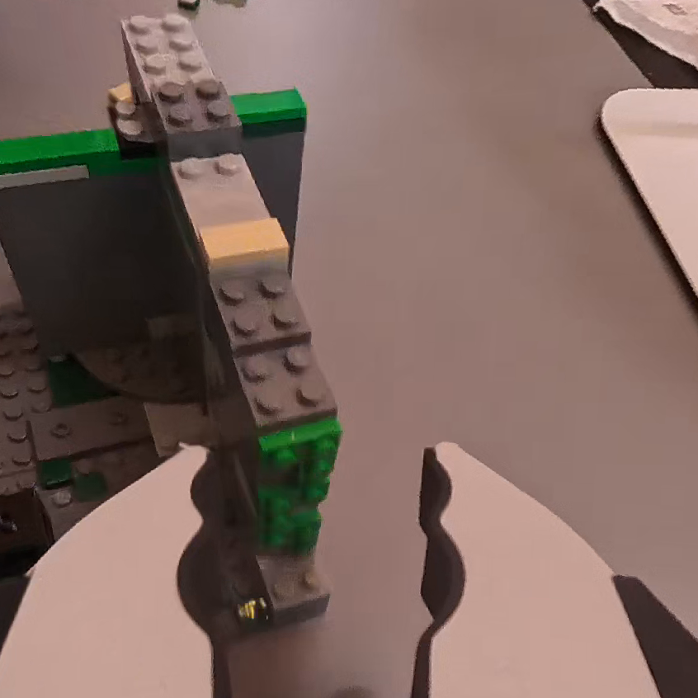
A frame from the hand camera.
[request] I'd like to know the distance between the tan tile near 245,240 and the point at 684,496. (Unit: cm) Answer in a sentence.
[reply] distance from the tan tile near 245,240 to the point at 684,496 is roughly 16.7 cm
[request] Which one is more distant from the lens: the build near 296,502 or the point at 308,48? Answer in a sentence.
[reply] Comparing the point at 308,48 and the build near 296,502, the more distant object is the point at 308,48.
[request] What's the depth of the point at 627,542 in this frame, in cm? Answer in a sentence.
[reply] The depth of the point at 627,542 is 20.1 cm.
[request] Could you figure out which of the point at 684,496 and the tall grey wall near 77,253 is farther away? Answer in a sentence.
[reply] Seen from the camera, of the point at 684,496 and the tall grey wall near 77,253 the further one is the point at 684,496.
